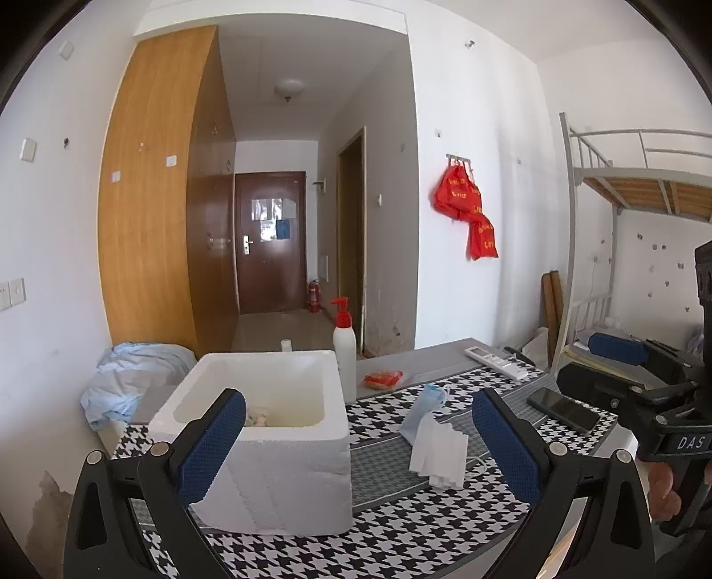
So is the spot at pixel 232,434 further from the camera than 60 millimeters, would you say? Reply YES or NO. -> YES
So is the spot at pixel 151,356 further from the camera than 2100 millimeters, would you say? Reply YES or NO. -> NO
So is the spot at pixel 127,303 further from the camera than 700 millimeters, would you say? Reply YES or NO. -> YES
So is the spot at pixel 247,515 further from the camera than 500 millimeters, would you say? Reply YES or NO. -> NO
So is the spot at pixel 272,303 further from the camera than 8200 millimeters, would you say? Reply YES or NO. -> NO
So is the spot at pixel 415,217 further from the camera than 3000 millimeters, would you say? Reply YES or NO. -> NO
